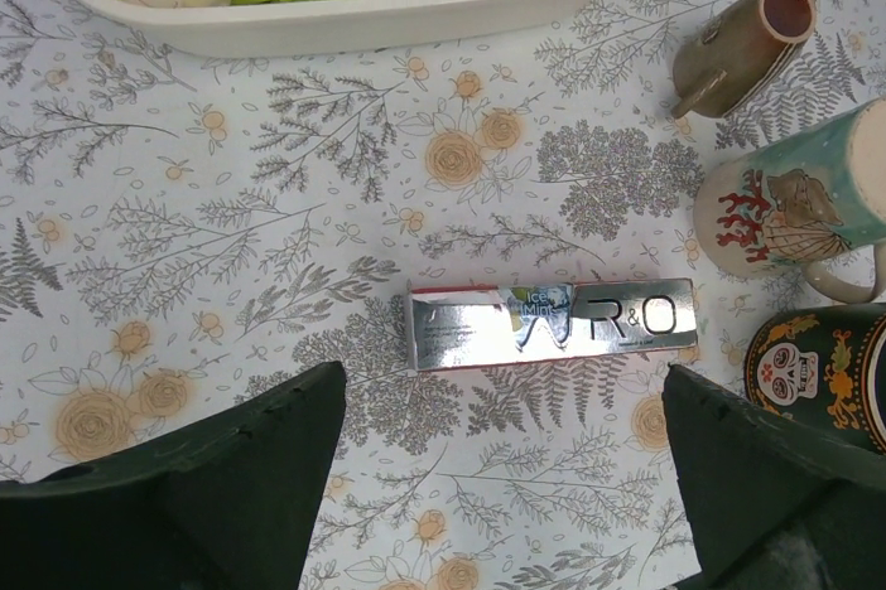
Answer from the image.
The left/right gap between the gripper fingers and the handle at (711, 78) measures 14.3 cm to the right.
Along where the gripper points, the separation between its tips and the small brown mug at (747, 43) is 27.2 cm.
The approach-axis offset between the TCP and the handle at (711, 78) is 27.8 cm.
The side of the gripper that the small brown mug at (747, 43) is on is the right.
